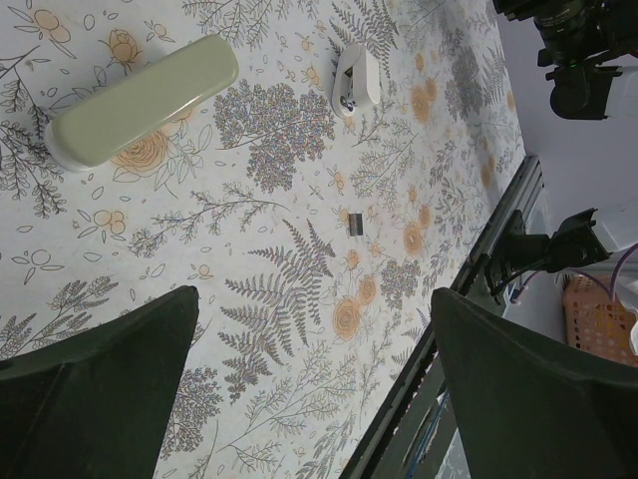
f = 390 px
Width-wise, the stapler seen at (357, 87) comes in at 0.041 meters.
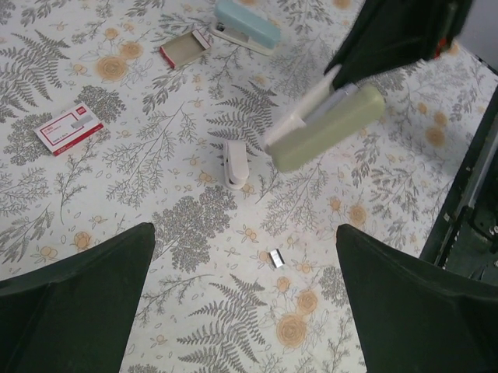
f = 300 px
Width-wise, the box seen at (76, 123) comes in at 0.041 meters.
